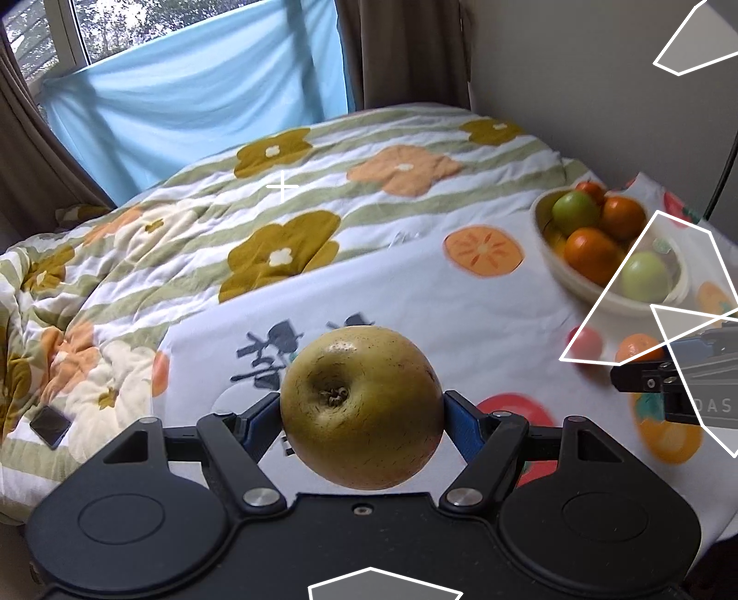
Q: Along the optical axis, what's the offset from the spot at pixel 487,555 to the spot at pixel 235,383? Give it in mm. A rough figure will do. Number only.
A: 233
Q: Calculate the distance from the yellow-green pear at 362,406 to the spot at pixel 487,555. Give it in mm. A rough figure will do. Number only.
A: 71
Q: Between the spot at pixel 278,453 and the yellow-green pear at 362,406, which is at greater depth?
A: spot at pixel 278,453
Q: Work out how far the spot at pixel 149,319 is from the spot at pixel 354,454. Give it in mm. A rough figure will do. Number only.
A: 697
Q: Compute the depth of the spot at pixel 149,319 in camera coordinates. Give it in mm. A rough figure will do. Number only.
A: 638
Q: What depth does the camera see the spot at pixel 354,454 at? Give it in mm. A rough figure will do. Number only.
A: 112
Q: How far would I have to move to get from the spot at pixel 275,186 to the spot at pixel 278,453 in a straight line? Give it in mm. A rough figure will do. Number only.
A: 805
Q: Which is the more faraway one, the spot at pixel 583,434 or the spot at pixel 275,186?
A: spot at pixel 275,186
